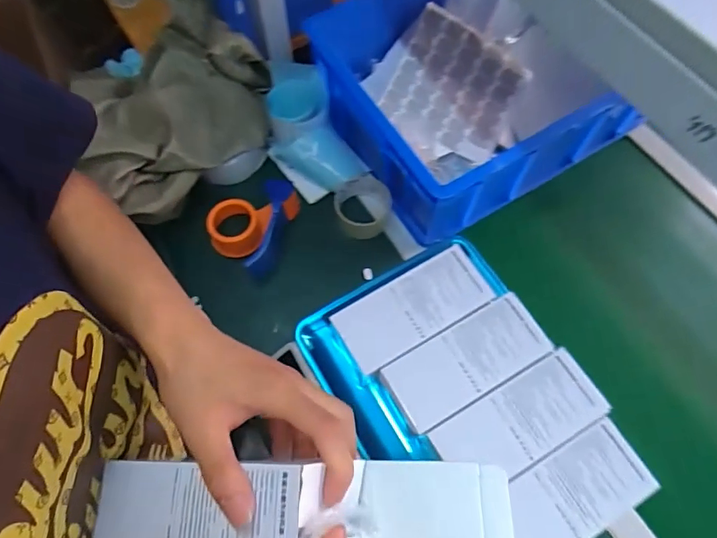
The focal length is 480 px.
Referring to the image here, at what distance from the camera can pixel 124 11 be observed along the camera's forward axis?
0.94 m

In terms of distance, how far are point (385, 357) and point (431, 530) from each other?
0.21m

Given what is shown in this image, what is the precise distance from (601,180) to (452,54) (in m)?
0.34

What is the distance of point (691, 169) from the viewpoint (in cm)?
75.8

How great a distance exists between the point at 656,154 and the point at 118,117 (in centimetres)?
85.5

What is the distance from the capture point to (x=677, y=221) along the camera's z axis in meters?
0.79

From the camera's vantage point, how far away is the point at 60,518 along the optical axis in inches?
10.33

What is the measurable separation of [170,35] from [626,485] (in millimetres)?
902

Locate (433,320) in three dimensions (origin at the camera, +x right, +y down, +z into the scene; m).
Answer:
(0.077, 0.053, 0.490)

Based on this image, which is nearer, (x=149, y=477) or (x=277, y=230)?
(x=149, y=477)

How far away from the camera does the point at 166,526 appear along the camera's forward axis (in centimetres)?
27.5

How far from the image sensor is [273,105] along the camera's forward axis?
0.75 metres

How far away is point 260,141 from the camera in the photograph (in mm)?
732

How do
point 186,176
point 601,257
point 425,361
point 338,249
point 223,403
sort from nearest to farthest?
point 223,403 < point 425,361 < point 186,176 < point 338,249 < point 601,257

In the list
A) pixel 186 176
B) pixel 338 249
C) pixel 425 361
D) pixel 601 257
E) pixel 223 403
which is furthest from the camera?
pixel 601 257

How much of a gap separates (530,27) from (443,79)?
16.5cm

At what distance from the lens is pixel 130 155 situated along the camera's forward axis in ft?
2.07

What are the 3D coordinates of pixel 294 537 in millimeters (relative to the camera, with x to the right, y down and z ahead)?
(-32, 133, 238)

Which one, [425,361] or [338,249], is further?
[338,249]

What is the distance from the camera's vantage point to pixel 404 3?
756mm

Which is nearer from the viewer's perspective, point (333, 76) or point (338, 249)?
point (333, 76)

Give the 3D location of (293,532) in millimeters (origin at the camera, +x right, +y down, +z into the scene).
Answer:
(-32, 131, 239)

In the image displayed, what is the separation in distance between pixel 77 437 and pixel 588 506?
412 mm
